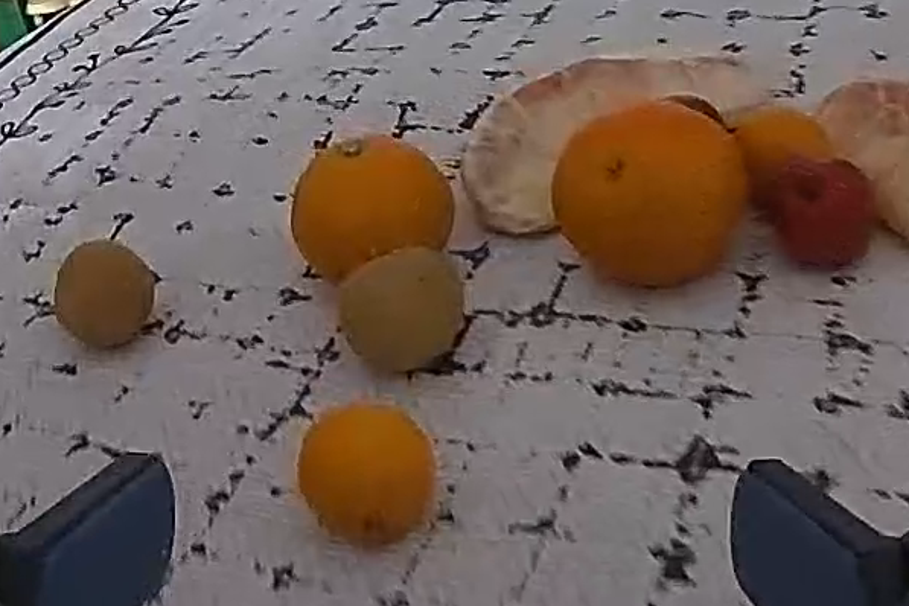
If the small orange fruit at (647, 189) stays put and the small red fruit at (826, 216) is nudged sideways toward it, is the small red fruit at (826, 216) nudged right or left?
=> left
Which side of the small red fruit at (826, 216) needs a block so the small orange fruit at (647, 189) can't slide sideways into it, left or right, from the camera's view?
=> left
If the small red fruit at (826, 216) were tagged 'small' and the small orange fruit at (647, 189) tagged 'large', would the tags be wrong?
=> no
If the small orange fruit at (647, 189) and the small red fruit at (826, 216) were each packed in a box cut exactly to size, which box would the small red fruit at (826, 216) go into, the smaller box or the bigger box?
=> the smaller box
